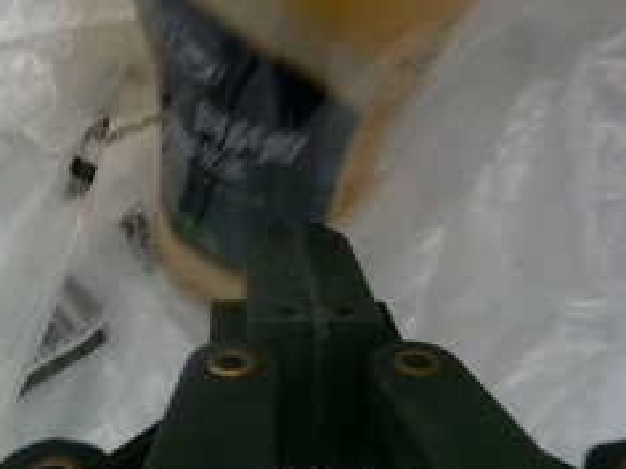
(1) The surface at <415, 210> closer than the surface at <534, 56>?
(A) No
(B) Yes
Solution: (B) Yes
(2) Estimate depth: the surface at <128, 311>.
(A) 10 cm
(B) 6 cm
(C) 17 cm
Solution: (C) 17 cm
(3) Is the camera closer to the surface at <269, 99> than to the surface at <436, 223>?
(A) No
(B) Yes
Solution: (B) Yes
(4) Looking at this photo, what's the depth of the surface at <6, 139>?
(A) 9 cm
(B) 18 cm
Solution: (B) 18 cm
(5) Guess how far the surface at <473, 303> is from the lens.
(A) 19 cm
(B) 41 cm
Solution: (A) 19 cm
